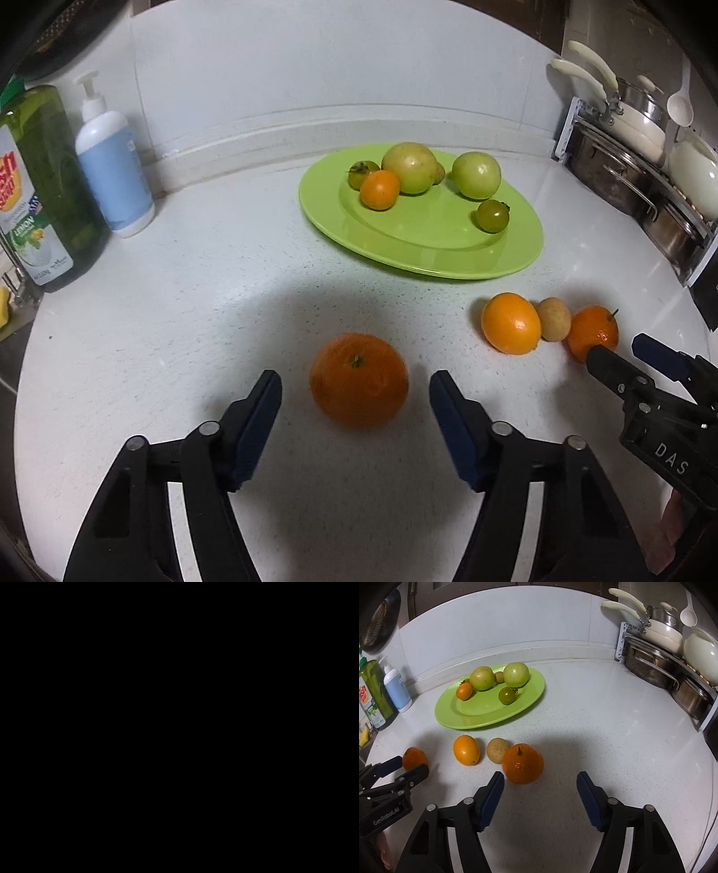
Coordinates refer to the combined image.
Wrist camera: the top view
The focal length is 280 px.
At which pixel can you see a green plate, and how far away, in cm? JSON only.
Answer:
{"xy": [449, 250], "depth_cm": 18.2}

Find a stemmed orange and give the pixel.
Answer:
[593,332]

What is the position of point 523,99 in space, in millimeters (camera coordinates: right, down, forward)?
(303, -370, 323)

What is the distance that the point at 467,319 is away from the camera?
0.161 m

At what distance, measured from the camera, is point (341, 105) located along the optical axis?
28.0cm

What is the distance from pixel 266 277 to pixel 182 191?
0.209 meters

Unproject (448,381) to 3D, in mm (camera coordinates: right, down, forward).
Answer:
(35, 29, 97)

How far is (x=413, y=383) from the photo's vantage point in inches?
5.31

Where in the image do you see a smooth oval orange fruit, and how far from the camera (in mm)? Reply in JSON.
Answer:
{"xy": [510, 323], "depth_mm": 129}

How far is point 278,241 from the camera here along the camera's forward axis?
0.659 ft

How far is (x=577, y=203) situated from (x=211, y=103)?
0.516m

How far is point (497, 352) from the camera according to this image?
0.480 feet

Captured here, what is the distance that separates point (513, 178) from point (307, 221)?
30.0 centimetres

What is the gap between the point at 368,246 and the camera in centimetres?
16.9

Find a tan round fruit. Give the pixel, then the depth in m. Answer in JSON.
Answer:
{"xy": [555, 319], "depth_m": 0.138}

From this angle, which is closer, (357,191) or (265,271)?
(265,271)

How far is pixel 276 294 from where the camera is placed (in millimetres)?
169

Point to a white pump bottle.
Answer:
(112, 166)

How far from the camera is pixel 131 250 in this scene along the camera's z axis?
19.6 centimetres

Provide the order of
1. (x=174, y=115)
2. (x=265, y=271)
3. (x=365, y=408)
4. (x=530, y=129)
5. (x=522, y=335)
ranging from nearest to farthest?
1. (x=365, y=408)
2. (x=522, y=335)
3. (x=265, y=271)
4. (x=174, y=115)
5. (x=530, y=129)

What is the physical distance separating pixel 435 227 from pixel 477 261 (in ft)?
0.179

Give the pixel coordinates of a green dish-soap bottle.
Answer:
(41, 188)

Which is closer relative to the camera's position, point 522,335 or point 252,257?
point 522,335
